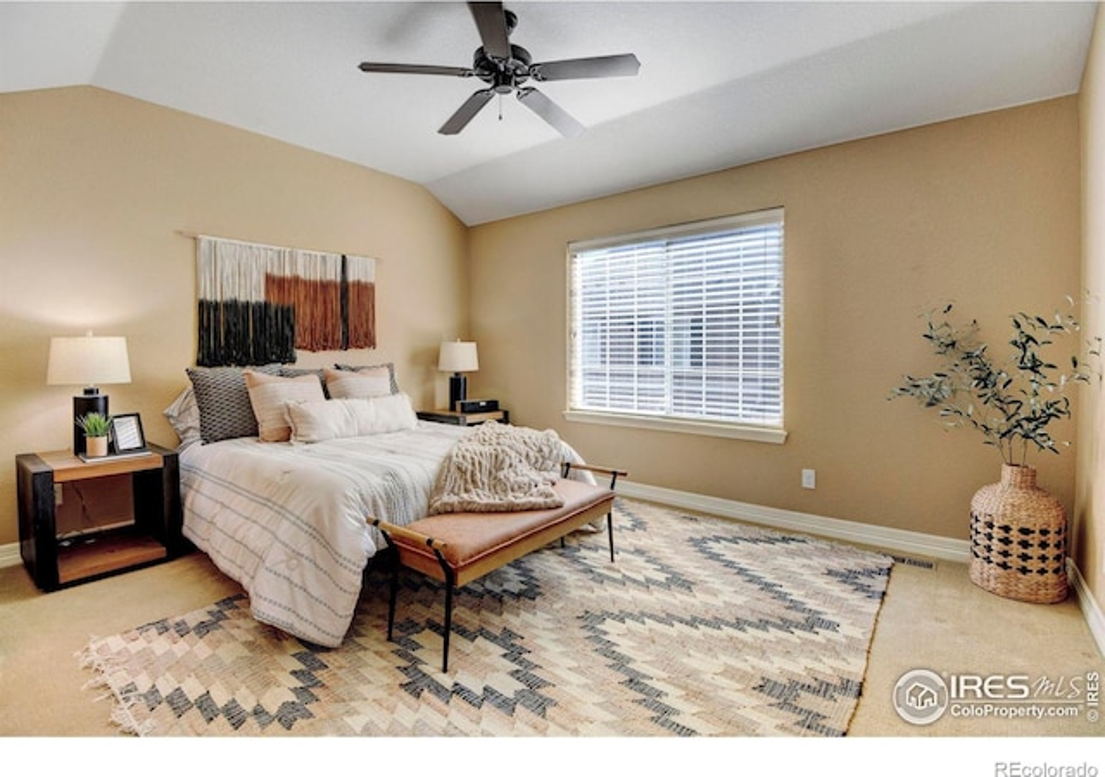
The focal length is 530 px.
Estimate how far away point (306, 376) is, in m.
3.826
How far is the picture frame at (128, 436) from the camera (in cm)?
304.1
